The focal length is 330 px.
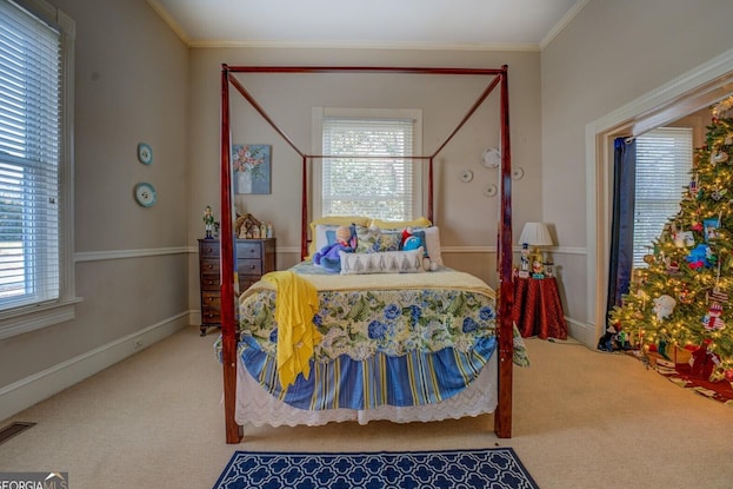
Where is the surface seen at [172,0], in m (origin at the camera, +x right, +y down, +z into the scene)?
(-1.83, -2.30, 3.16)

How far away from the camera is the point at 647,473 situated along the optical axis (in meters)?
1.49

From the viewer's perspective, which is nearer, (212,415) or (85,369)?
(212,415)

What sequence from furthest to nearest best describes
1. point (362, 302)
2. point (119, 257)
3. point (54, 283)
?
point (119, 257)
point (54, 283)
point (362, 302)

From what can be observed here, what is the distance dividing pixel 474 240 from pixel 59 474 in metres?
3.78

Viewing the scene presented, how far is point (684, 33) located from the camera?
2226 mm

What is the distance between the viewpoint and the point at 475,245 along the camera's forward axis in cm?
395

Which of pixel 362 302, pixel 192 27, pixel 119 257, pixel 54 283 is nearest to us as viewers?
pixel 362 302

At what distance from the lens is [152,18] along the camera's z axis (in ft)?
10.6

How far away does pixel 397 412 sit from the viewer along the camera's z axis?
69.4 inches

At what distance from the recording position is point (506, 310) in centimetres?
173

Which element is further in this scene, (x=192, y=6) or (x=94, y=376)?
(x=192, y=6)

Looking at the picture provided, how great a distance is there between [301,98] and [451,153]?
6.10 feet

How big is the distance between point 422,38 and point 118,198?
344cm

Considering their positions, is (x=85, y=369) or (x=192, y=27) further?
(x=192, y=27)

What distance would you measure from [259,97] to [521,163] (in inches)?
125

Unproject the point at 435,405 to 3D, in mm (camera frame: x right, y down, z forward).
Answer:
(374, 864, 1769)

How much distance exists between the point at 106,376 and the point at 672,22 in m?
4.85

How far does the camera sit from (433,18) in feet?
11.0

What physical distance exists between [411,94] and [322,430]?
3.53 m

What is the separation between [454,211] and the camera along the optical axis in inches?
155

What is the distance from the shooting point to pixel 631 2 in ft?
8.69

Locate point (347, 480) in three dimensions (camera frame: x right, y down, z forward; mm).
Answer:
(-82, 1044, 1467)
